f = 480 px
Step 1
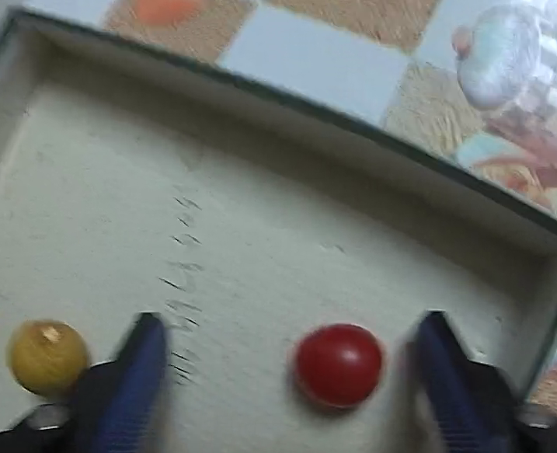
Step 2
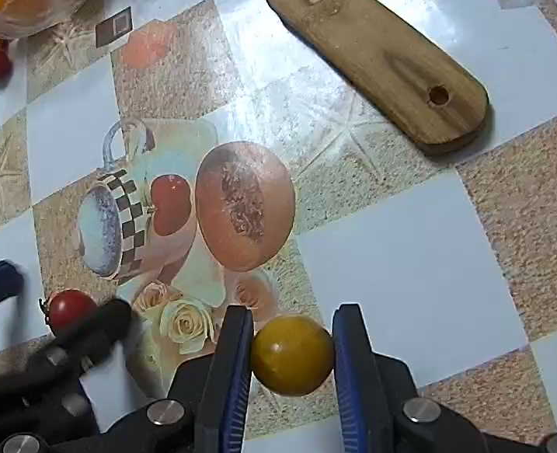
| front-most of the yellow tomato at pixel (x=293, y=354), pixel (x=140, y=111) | the yellow tomato at pixel (x=293, y=354) |
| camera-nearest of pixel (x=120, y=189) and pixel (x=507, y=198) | pixel (x=507, y=198) |
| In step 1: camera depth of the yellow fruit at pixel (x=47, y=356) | 13.7 cm |
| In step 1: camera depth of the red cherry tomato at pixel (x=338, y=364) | 11.4 cm |
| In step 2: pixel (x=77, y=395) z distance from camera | 12.8 cm |
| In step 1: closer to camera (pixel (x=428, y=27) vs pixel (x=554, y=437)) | pixel (x=554, y=437) |
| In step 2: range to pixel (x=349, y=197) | 17.1 cm |
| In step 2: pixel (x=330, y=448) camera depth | 15.4 cm |
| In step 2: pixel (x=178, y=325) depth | 18.3 cm |
